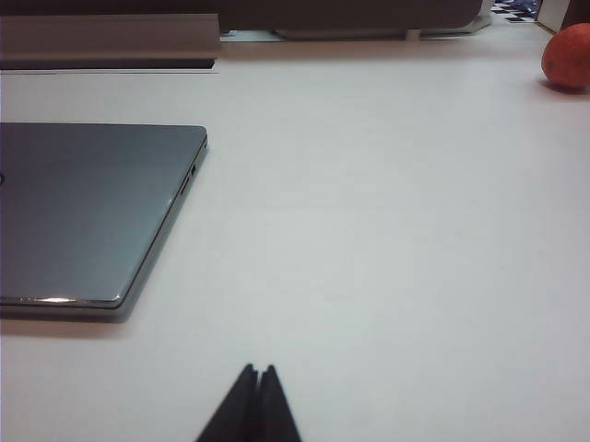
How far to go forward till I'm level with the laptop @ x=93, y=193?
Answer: 22.2 centimetres
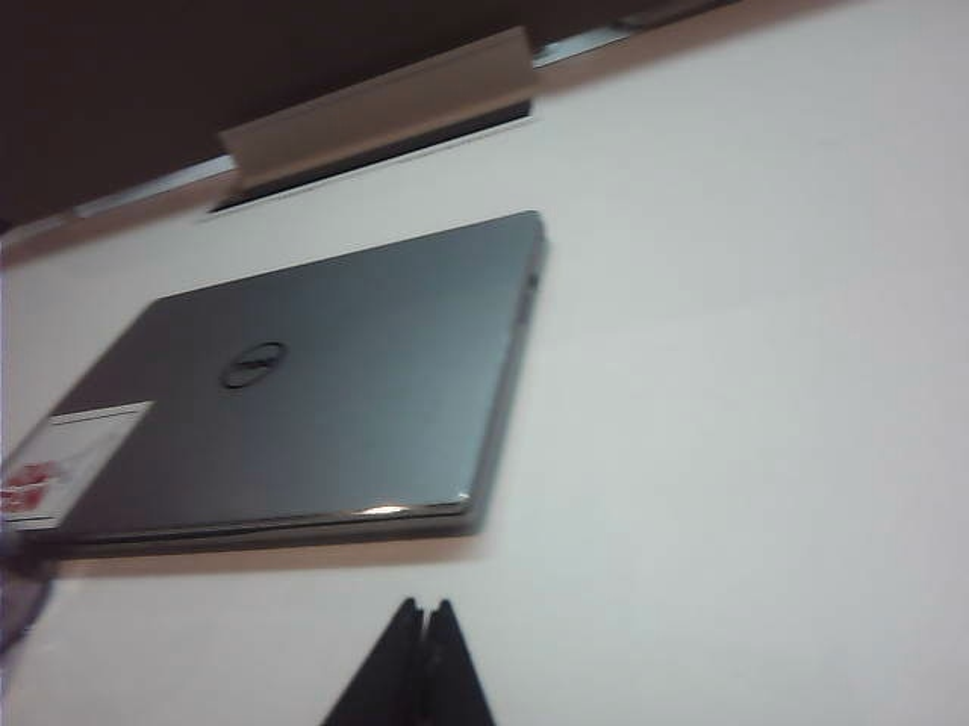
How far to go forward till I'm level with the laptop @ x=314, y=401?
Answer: 22.1 centimetres
